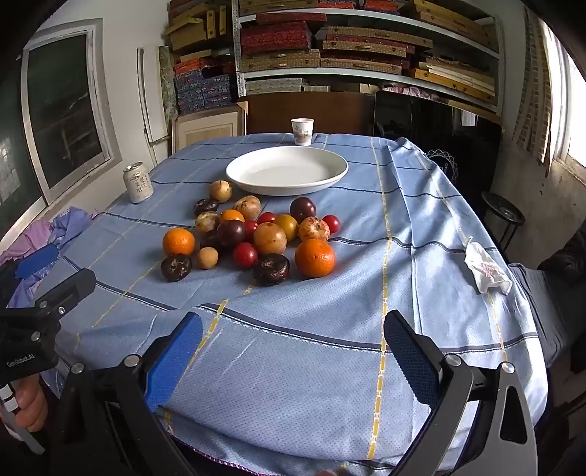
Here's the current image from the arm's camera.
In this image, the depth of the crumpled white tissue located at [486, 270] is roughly 23.1 centimeters.
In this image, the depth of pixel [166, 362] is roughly 7.0 centimeters.
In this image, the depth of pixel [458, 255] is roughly 27.3 centimeters.
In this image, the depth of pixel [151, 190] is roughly 46.0 centimeters.
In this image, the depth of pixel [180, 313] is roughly 19.1 centimeters.
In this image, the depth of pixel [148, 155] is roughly 134.1 centimeters.
